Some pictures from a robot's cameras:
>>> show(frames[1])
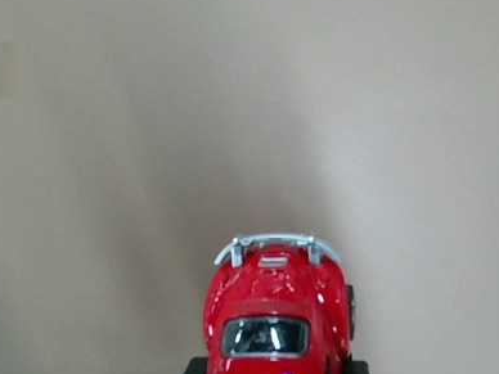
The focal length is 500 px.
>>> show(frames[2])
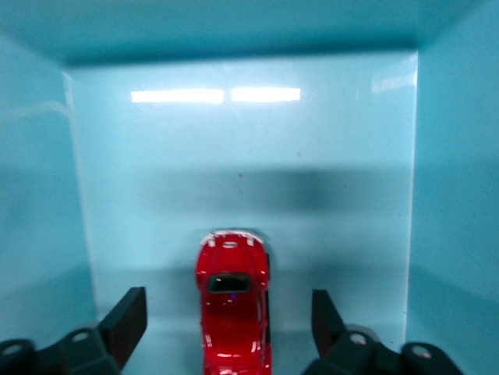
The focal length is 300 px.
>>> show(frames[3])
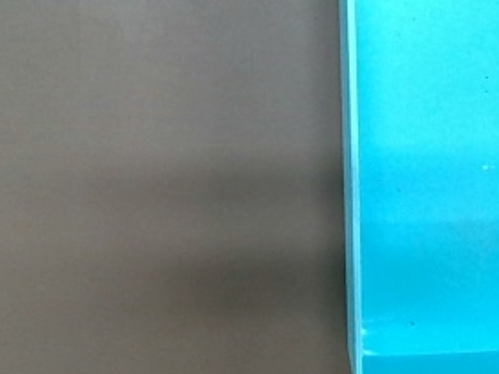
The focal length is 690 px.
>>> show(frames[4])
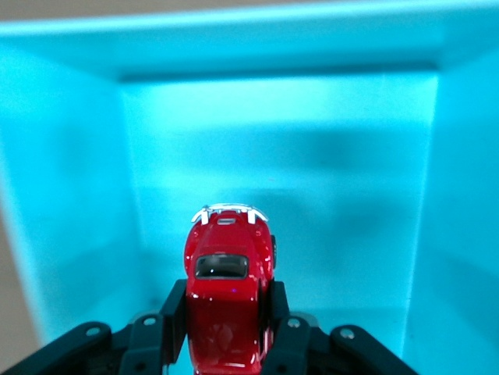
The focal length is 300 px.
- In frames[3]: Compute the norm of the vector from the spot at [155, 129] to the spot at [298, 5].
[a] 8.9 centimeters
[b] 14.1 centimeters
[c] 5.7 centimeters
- [b] 14.1 centimeters
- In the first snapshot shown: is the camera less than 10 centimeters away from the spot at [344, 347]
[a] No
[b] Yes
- [a] No
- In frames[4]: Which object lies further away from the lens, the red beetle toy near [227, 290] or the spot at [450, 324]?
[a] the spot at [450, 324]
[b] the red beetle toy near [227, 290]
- [a] the spot at [450, 324]
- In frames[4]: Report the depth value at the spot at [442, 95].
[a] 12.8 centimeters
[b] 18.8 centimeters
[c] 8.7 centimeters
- [b] 18.8 centimeters
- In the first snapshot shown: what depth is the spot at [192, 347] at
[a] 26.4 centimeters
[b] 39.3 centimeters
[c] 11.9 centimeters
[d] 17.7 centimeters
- [a] 26.4 centimeters
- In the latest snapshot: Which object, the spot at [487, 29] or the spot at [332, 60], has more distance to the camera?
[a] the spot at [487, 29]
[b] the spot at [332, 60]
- [b] the spot at [332, 60]
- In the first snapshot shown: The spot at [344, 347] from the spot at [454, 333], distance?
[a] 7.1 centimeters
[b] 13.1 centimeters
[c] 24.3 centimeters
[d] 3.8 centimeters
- [b] 13.1 centimeters
